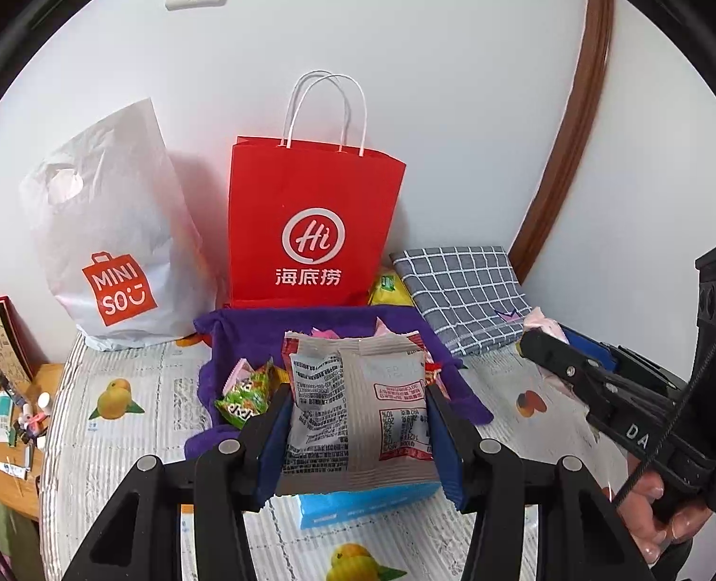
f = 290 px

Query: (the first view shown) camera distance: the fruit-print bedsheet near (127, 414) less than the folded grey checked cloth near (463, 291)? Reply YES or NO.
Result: YES
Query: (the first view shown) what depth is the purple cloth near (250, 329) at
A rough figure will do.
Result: 41 cm
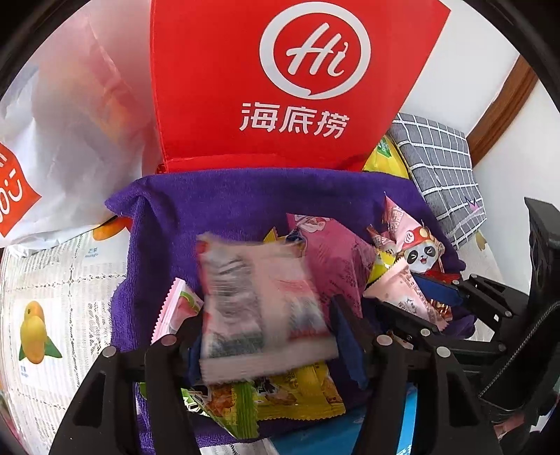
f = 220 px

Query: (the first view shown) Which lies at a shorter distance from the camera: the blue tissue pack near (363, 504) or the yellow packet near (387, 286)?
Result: the blue tissue pack
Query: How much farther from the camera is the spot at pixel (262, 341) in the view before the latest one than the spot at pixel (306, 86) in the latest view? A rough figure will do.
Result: 28 cm
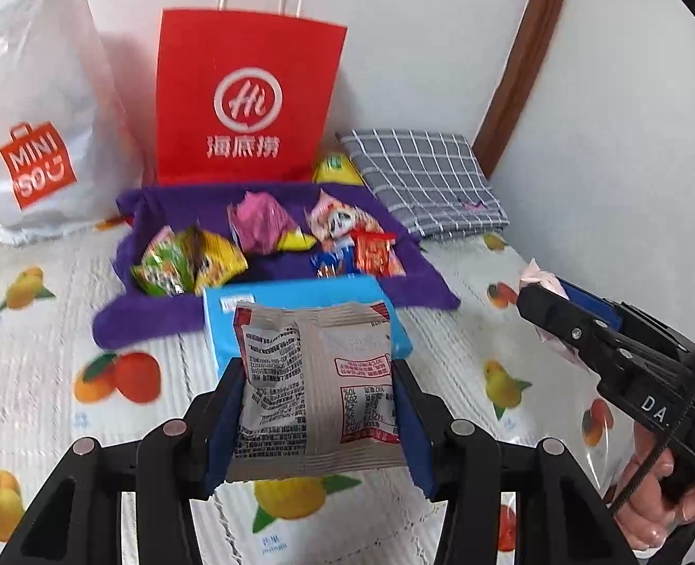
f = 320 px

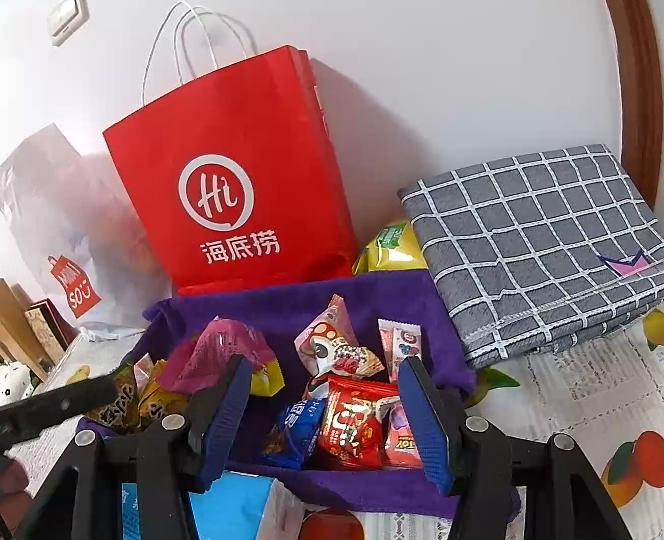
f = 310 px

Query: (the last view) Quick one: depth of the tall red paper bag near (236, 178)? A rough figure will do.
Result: 28 cm
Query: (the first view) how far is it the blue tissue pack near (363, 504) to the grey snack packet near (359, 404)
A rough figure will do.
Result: 18 cm
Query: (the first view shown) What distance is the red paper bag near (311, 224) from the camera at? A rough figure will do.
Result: 37 cm
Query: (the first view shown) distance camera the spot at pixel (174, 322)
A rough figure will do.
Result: 34 cm
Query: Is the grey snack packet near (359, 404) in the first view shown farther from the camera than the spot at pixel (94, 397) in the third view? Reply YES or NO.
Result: NO
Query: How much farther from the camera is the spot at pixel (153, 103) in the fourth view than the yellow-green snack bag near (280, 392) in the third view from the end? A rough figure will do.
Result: 15 cm
